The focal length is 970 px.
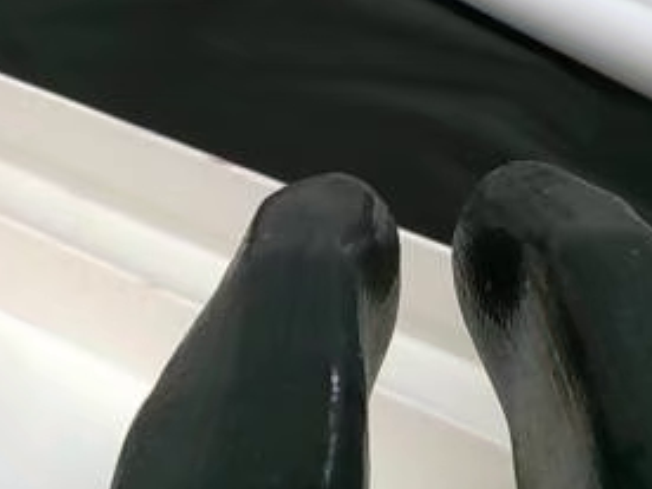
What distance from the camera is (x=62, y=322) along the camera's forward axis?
0.856 feet

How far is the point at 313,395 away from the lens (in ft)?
0.21

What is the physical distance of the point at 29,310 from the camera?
10.45 inches

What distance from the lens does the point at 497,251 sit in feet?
0.29

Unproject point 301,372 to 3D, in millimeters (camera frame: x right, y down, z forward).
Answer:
(-2, 8, 65)

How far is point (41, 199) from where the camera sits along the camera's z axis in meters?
0.29

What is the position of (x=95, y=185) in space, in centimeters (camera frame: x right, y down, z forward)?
(-6.9, -1.8, 28.8)

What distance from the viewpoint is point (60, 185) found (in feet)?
0.97

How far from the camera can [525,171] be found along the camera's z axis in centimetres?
9.6

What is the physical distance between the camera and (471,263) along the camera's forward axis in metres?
0.10

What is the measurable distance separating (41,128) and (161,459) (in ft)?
0.80

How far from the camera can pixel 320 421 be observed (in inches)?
2.47

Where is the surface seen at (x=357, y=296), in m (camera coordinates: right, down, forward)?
(0.003, 0.004, 0.076)
